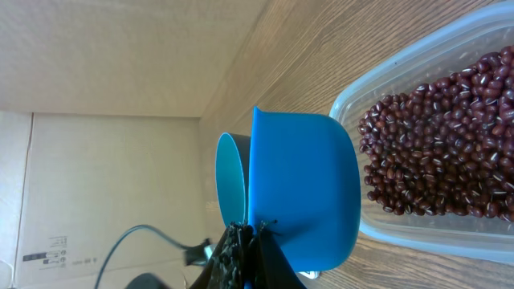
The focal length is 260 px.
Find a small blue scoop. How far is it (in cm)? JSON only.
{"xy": [303, 187], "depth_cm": 10.0}
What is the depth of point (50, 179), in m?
0.94
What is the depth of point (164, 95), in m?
0.87
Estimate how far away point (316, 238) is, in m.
0.10
